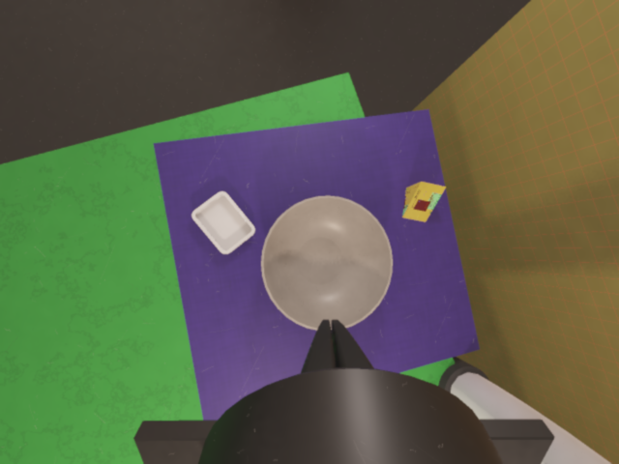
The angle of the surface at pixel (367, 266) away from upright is 42 degrees.
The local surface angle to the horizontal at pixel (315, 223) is 37 degrees.
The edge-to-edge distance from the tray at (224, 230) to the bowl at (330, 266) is 3.7 centimeters.
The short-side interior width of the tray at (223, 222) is 5.4 centimeters.
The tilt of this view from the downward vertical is 10 degrees.
